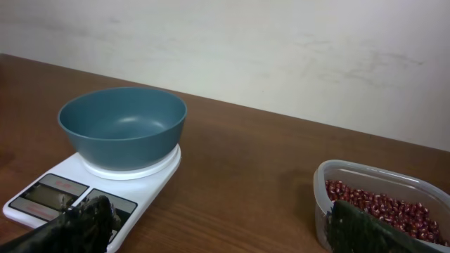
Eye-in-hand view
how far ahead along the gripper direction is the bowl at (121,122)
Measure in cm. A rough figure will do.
29
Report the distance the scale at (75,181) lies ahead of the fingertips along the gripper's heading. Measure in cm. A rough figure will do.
17
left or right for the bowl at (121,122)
left
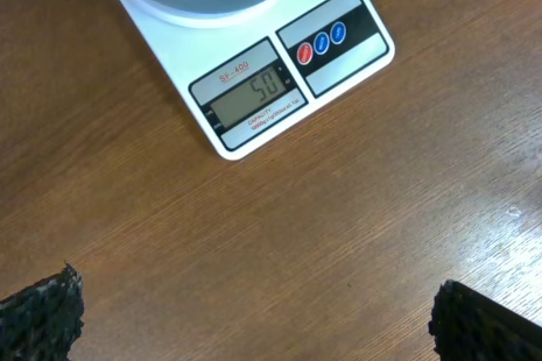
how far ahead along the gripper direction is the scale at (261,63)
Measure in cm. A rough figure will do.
20
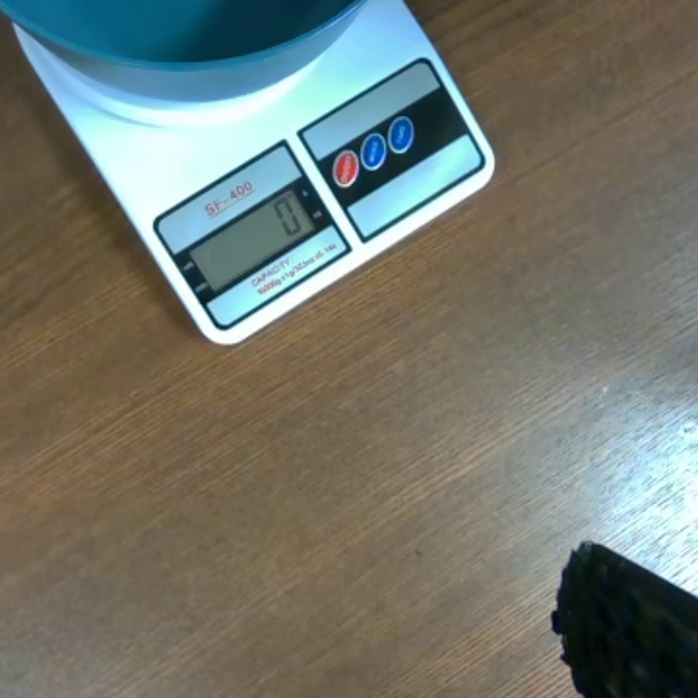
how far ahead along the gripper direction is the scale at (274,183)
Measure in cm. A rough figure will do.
20
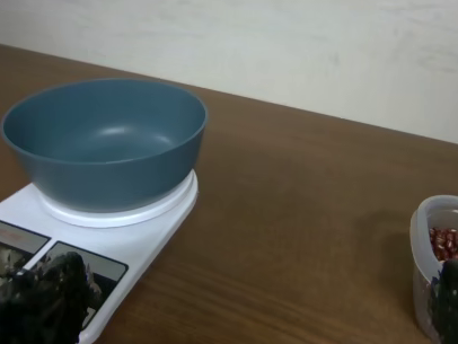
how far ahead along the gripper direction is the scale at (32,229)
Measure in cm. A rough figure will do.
17
